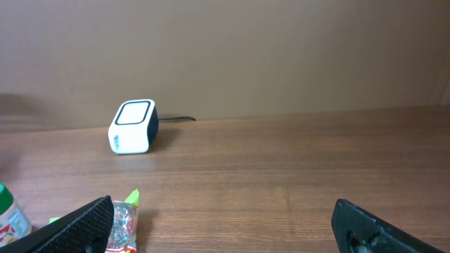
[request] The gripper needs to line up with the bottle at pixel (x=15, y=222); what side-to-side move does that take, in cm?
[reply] 28.0 cm left
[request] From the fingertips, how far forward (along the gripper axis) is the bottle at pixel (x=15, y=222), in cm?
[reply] 14.9 cm
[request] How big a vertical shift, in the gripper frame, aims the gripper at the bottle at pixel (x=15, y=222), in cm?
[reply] 17.4 cm down
